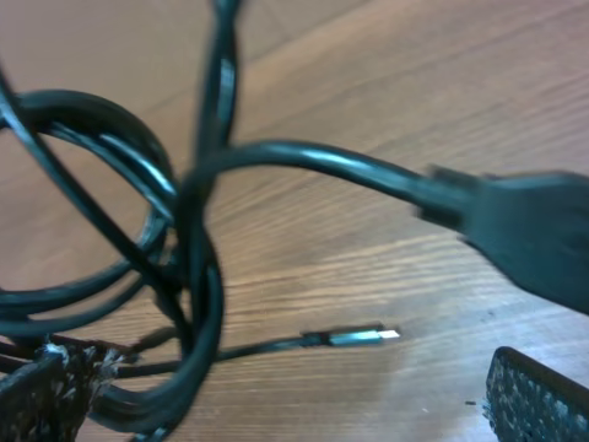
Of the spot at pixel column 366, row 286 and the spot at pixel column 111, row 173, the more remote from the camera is the spot at pixel column 111, row 173.
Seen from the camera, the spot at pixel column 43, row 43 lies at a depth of 24.2 inches.
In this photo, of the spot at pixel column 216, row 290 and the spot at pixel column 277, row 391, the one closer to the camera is the spot at pixel column 216, row 290.
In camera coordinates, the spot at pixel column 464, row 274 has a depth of 12.8 inches.
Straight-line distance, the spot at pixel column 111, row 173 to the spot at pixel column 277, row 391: 19.9 inches.
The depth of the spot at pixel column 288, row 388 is 14.0 inches.
